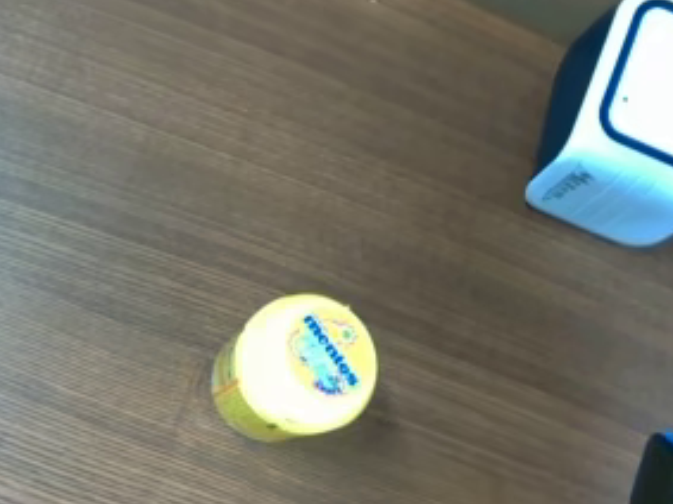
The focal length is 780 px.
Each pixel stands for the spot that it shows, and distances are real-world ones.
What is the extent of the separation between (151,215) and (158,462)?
12.7cm

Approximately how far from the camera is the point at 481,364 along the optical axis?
1.451 ft

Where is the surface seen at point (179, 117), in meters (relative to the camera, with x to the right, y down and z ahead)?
(-0.090, -0.077, 0.429)

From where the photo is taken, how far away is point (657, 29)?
43.8 cm

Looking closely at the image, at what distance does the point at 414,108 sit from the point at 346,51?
55mm

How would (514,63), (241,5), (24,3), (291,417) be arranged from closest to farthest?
(291,417), (24,3), (241,5), (514,63)

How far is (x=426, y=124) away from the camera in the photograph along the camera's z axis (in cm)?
47.7

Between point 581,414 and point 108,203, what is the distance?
0.940ft

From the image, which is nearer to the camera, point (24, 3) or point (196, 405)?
point (196, 405)

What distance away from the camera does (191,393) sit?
38.9cm

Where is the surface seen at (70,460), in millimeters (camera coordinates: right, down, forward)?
(-127, 99, 361)

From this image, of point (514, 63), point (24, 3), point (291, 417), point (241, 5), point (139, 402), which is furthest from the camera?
point (514, 63)

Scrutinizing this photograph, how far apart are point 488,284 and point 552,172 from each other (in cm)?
7.3

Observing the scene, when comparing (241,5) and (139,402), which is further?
(241,5)

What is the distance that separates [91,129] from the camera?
411mm

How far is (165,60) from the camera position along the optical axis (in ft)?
1.43

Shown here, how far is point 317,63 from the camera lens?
467 mm

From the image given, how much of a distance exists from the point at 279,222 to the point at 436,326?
10.5 centimetres

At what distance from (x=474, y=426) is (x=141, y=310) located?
18.9 centimetres

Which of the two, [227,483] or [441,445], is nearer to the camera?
[227,483]

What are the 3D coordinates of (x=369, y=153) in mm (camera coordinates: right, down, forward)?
(18, -59, 459)

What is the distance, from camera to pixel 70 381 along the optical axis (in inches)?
14.60

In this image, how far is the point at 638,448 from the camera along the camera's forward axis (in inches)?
18.01
